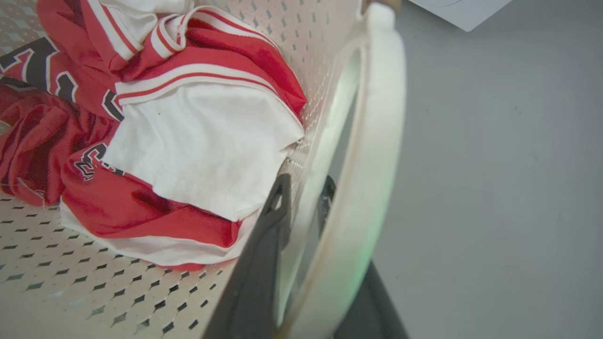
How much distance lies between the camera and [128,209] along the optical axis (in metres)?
0.186

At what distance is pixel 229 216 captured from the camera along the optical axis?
20.0 centimetres

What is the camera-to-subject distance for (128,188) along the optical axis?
185mm

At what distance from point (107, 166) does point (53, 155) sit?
59 mm

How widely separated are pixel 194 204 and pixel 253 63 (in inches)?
5.14

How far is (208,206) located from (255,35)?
157 mm

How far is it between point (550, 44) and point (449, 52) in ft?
0.699

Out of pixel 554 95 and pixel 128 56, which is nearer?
pixel 128 56

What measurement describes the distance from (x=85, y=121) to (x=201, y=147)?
0.112 meters

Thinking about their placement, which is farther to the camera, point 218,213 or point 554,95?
point 554,95

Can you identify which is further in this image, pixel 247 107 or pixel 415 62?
pixel 415 62

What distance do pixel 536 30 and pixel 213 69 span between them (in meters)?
0.590

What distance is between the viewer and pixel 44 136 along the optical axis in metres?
0.183

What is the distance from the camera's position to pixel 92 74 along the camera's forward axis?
0.193 metres

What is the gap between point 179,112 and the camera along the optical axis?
187 mm

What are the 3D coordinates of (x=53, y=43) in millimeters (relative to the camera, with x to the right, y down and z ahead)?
(-215, -110, 191)

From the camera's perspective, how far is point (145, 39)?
0.190 meters

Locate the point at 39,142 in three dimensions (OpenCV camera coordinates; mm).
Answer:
(-213, -21, 181)

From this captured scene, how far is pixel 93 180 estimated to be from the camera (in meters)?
0.185

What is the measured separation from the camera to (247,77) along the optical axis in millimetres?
195

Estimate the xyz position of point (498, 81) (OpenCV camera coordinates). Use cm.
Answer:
(35.9, -15.6, 40.7)
